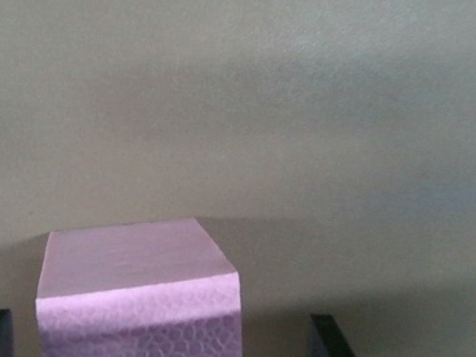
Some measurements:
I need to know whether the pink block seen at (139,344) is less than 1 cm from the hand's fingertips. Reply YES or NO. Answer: NO
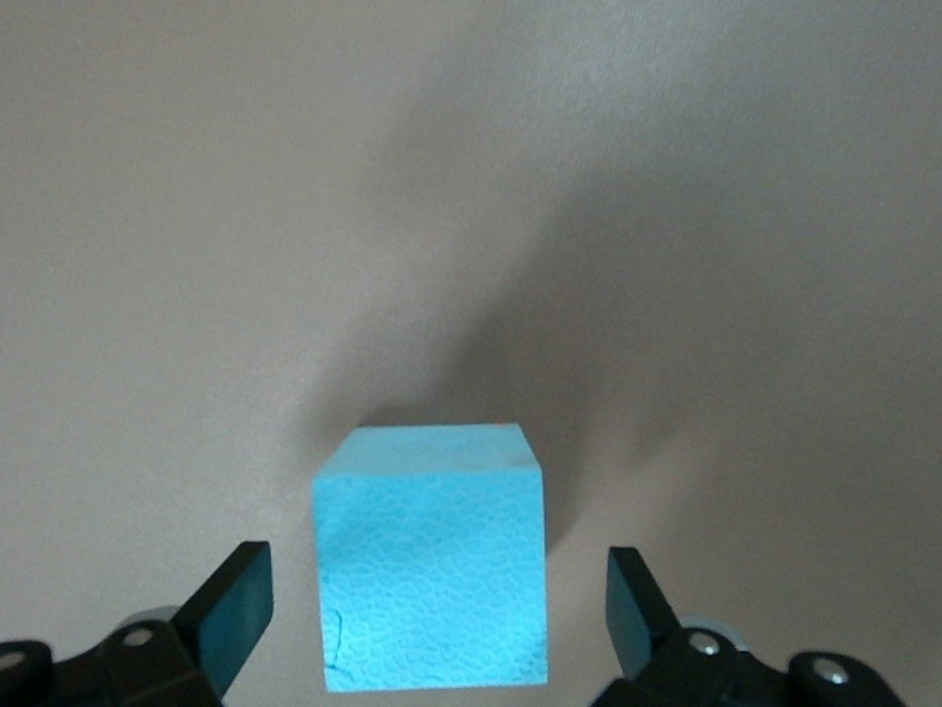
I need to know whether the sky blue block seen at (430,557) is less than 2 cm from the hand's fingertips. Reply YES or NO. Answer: NO
